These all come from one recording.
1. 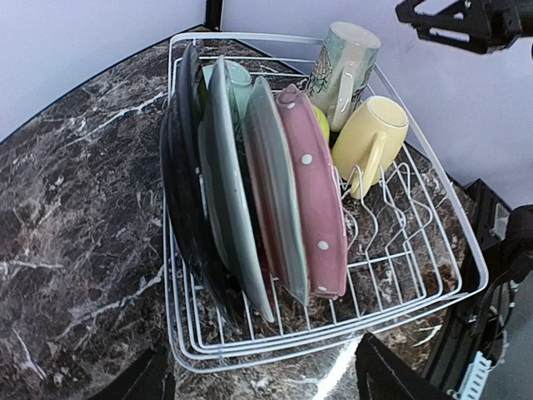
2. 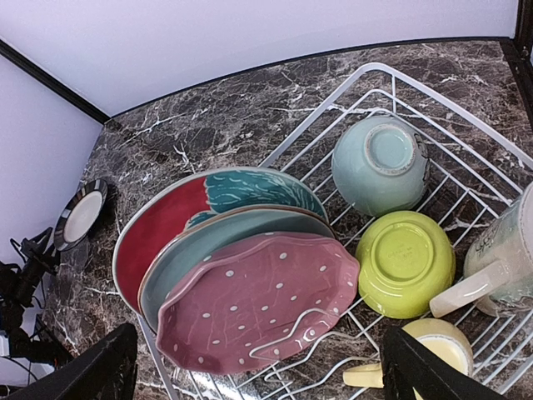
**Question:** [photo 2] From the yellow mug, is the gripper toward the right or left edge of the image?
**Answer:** left

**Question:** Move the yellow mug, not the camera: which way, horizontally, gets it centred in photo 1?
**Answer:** left

